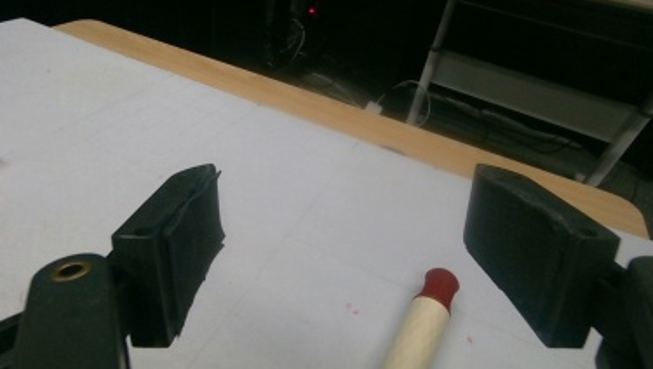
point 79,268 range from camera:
64 mm.
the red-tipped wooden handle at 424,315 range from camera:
217 mm.
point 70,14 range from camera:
1271 mm.
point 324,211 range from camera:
303 mm.
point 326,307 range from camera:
238 mm.
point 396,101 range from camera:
1771 mm.
